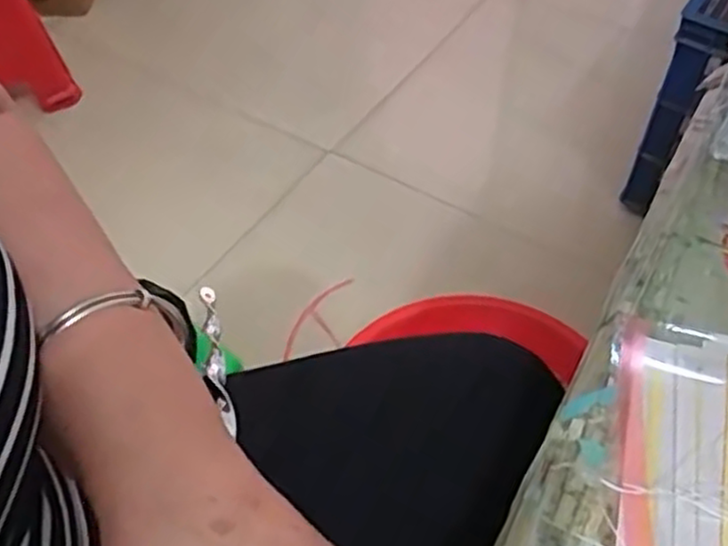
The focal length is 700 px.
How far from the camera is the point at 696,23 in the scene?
1034 mm

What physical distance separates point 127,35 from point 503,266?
0.95 meters

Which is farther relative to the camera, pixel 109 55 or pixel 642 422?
pixel 109 55

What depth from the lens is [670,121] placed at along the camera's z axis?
3.904 ft

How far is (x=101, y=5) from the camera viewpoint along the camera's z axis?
5.384 ft

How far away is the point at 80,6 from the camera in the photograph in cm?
167.8

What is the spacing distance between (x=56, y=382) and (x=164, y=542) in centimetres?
6.6

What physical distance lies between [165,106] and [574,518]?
138.1cm

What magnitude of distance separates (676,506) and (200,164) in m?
1.32

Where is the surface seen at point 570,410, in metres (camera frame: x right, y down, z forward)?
(0.105, 0.069, 0.354)

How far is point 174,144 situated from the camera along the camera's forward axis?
151.1 centimetres

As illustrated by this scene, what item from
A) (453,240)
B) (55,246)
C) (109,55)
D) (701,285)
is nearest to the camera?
(55,246)

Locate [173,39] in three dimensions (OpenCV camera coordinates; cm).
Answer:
(-41.1, -51.3, 153.9)

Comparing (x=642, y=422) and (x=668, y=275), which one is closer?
(x=642, y=422)

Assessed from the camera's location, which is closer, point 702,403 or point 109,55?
point 702,403

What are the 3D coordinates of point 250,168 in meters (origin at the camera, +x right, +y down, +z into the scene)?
(-0.233, -0.222, 1.484)

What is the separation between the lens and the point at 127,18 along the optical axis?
1.55 m

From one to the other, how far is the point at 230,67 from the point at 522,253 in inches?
29.68

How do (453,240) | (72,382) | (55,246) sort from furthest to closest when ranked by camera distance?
1. (453,240)
2. (55,246)
3. (72,382)

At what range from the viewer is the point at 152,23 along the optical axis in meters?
1.54

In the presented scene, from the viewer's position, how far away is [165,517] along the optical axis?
208 millimetres

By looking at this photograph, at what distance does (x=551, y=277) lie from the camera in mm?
1310

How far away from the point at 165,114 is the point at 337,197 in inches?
16.32
